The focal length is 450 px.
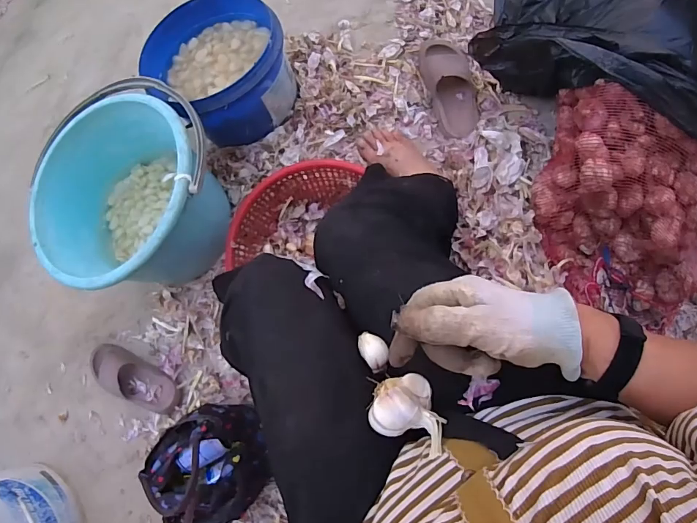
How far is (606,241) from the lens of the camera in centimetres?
73.3

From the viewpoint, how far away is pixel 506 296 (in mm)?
294

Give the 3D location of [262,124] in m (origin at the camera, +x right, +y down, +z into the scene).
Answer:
(-0.156, -0.262, 0.815)

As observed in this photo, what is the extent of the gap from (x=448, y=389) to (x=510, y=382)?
0.060 metres

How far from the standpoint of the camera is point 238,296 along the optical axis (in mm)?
441

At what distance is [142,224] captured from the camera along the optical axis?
0.828m

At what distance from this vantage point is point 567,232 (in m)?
0.790

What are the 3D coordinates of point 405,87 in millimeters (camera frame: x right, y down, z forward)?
(119, -350, 858)

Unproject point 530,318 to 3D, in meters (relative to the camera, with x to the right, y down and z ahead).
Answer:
(0.123, 0.035, 0.285)

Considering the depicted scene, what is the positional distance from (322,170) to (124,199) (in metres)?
0.407

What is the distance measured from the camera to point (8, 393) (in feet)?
2.954

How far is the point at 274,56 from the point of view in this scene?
686 mm

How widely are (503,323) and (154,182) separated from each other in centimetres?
76.3

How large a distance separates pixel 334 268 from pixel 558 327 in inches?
9.35

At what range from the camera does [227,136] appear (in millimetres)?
834

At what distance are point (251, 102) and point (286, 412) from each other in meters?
0.553

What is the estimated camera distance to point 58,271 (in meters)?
0.607

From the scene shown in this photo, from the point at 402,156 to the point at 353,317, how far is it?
1.469ft
